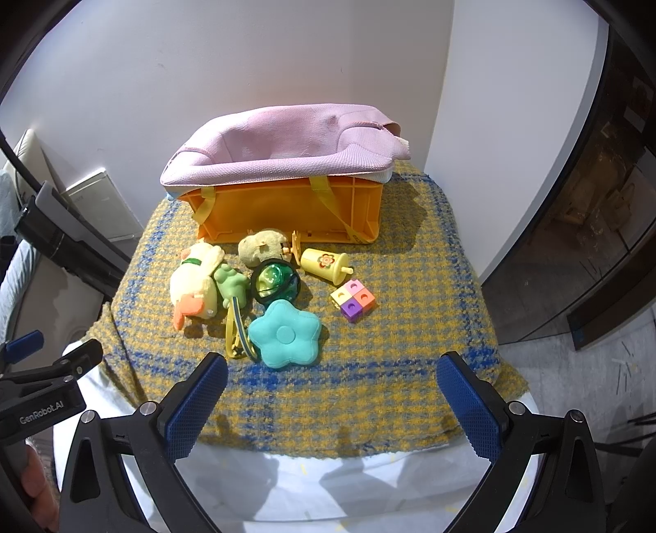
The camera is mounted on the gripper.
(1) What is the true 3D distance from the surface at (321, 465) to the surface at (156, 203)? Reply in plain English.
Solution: The surface at (156, 203) lies at a distance from the surface at (321, 465) of about 80 centimeters.
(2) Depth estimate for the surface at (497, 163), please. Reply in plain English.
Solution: Looking through the camera, the surface at (497, 163) is about 27 centimeters away.
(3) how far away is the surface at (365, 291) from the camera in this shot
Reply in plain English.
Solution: Relative to the camera, the surface at (365, 291) sits at a depth of 31 centimeters.
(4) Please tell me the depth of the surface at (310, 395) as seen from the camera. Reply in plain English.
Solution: The camera depth at the surface at (310, 395) is 26 centimeters.
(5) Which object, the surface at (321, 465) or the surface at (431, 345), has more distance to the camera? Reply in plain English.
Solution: Of the surface at (321, 465) and the surface at (431, 345), the more distant from the viewpoint is the surface at (431, 345).
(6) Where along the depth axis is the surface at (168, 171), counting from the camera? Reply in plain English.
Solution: The surface at (168, 171) lies at roughly 25 centimeters from the camera.
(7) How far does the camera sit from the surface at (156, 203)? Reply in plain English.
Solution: The photo places the surface at (156, 203) at a depth of 63 centimeters.
